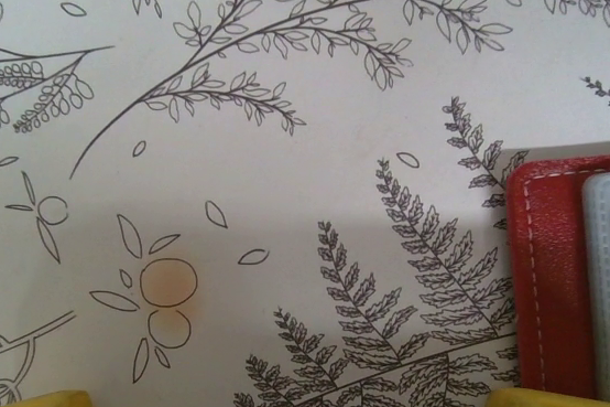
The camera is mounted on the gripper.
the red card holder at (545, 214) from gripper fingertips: 6 cm.
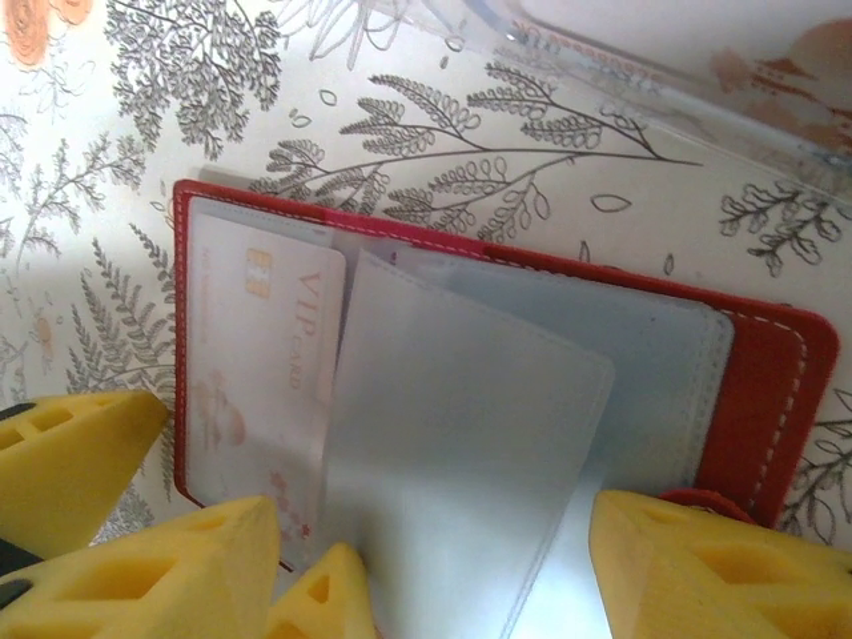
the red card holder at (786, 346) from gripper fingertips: 6 cm.
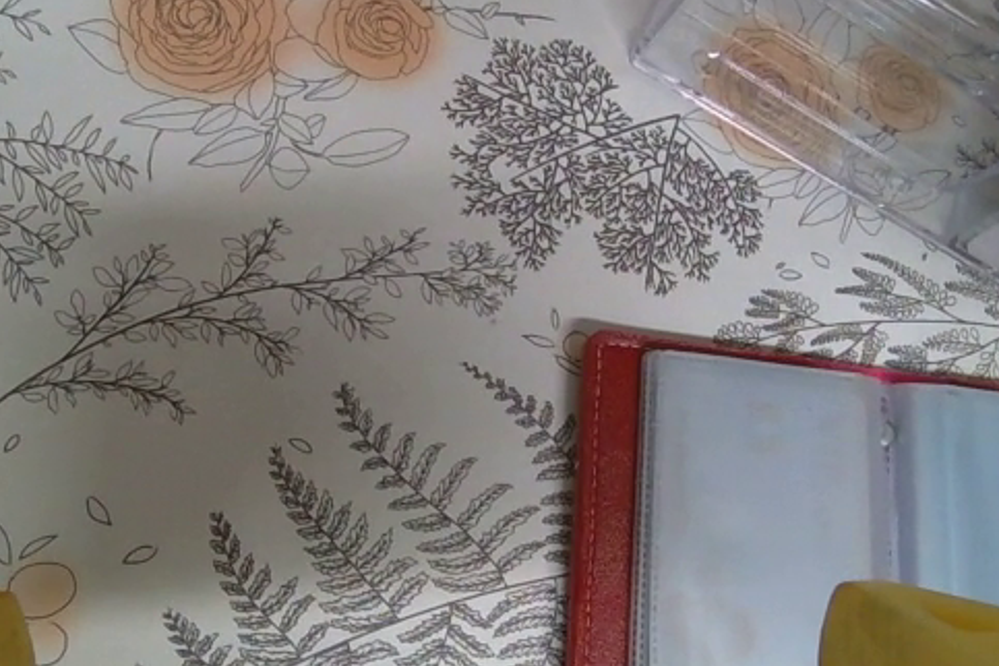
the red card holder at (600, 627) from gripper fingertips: 9 cm.
